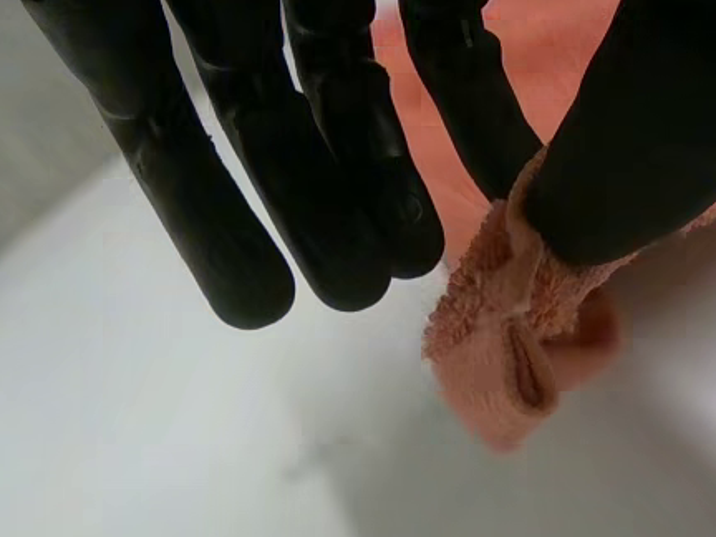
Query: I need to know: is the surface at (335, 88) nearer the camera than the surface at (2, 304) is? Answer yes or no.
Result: yes
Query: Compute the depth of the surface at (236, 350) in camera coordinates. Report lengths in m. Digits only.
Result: 0.289
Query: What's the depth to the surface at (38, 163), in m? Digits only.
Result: 0.695
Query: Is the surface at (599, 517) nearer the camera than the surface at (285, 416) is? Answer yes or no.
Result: yes
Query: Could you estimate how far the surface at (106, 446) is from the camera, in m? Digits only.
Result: 0.298
